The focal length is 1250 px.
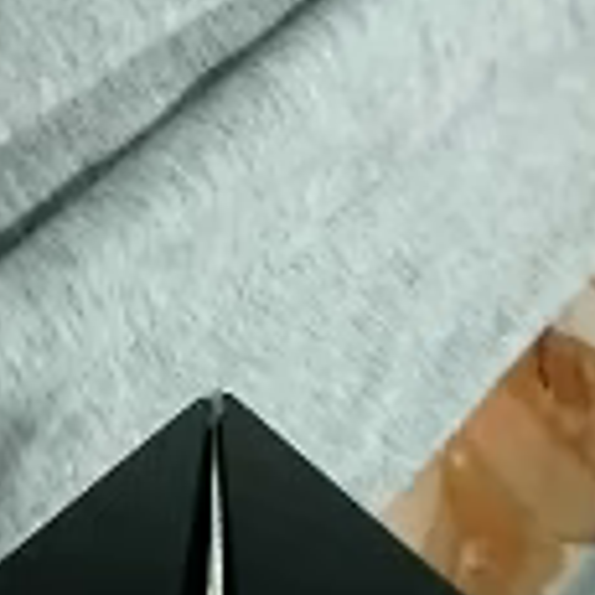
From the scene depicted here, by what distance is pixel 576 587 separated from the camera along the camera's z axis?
1.311 ft

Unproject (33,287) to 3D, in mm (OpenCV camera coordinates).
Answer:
(-40, -2, 186)

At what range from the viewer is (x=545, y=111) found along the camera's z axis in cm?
27.7

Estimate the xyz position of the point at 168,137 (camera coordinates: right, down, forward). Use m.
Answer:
(-0.021, -0.026, 0.202)

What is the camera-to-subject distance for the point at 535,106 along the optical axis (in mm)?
274

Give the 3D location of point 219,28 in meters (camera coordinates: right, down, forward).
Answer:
(-0.013, -0.045, 0.205)

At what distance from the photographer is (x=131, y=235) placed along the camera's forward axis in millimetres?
196

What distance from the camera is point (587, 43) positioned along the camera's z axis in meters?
0.280

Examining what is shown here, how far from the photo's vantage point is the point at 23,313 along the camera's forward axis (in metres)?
0.186

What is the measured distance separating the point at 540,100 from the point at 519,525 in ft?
0.448

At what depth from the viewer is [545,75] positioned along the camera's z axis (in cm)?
27.2

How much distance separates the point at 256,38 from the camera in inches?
8.40

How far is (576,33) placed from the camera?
27.6 cm
